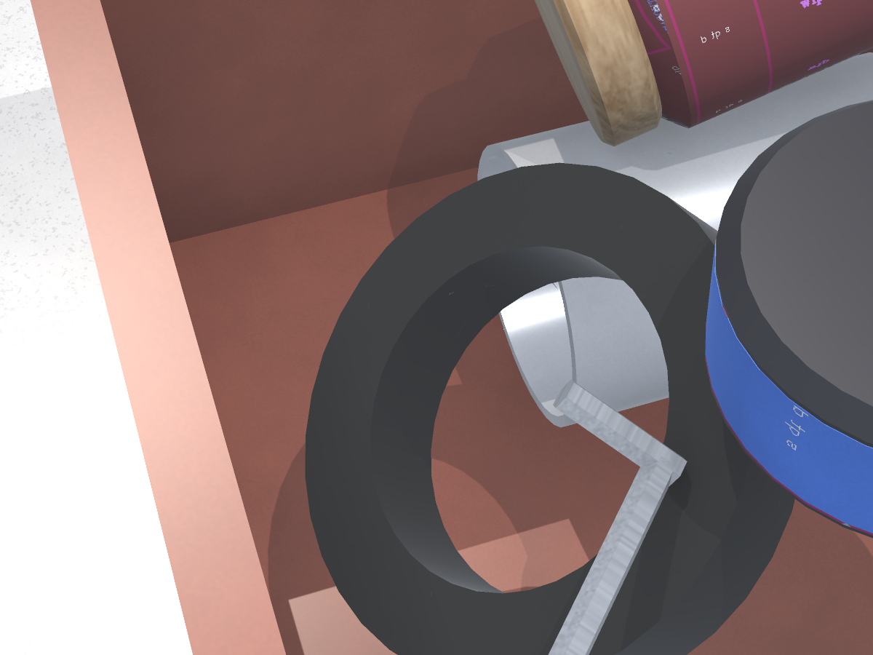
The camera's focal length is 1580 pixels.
Is distance camera to pixel 776,506 smaller than 42cm? (Y/N) -> Y
Is distance camera to pixel 502,156 smaller than 70cm? (Y/N) -> Y
Is distance camera to pixel 699,153 smaller than 60cm? (Y/N) -> Y
Is distance camera to pixel 360,605 smaller than 80cm? (Y/N) -> Y
Is distance camera to pixel 313,374 smaller than 100cm? (Y/N) -> Y
